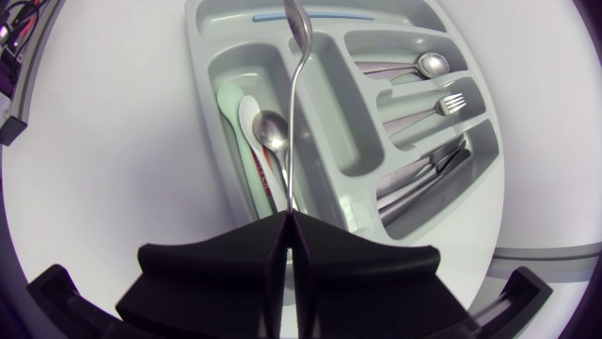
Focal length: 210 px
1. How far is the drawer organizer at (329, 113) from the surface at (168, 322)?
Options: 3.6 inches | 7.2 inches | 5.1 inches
7.2 inches
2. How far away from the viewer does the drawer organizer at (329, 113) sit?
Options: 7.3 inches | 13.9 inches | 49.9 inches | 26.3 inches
7.3 inches
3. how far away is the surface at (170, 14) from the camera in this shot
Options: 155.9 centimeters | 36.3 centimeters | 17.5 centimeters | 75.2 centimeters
17.5 centimeters
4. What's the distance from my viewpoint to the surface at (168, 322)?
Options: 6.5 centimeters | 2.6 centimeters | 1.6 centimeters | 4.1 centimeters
2.6 centimeters
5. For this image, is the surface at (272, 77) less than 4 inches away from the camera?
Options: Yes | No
No
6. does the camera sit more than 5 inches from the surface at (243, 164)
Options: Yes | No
Yes
